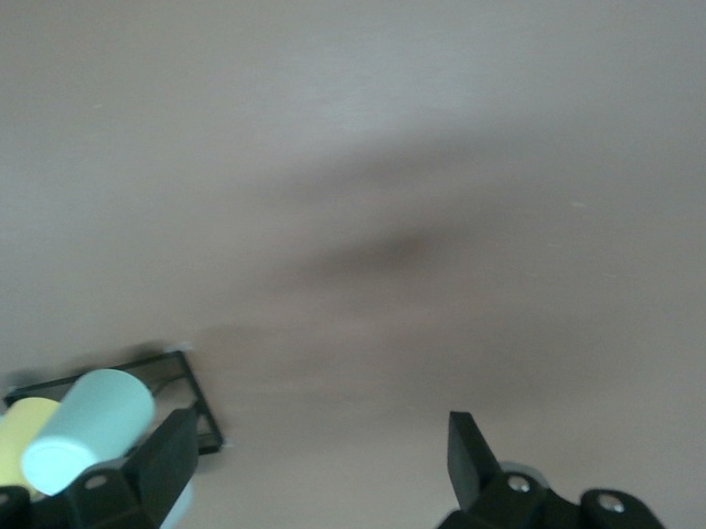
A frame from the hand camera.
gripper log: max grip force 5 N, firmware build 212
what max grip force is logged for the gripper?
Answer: 5 N
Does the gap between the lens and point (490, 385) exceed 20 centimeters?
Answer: Yes
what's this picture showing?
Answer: A wrist camera view of two black gripper fingers near mint and yellow cups by a black frame, against a plain grey surface.
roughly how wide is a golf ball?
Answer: A golf ball is about 43 mm across.
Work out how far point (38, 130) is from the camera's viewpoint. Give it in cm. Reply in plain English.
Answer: About 39.9 centimeters from the camera.
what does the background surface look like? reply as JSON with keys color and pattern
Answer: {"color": "grey", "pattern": "plain"}
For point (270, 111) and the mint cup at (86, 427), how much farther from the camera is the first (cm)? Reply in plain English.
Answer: 5.4 centimeters more distance.
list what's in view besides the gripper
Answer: Mint and yellow cups and a black rack-like frame.
